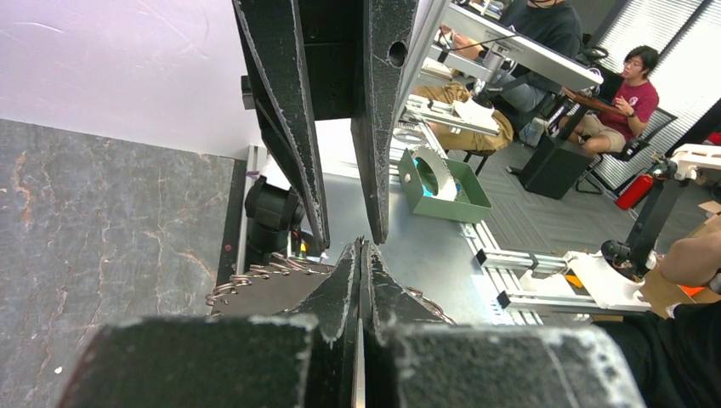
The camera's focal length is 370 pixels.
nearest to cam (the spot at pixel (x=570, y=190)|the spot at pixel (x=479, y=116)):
The spot at pixel (x=479, y=116)
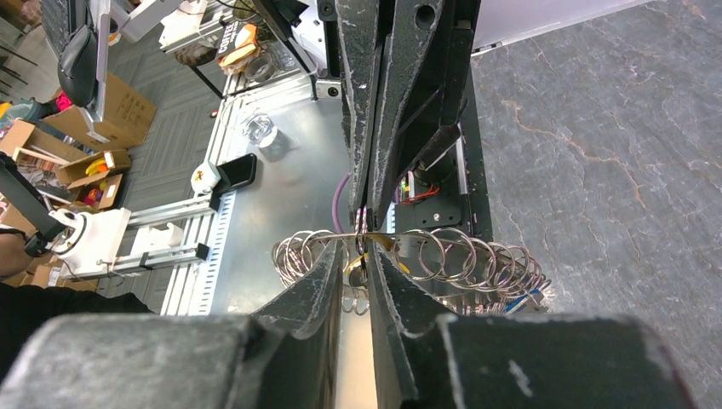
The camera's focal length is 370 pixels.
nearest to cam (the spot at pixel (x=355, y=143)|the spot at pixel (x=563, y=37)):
The spot at pixel (x=355, y=143)
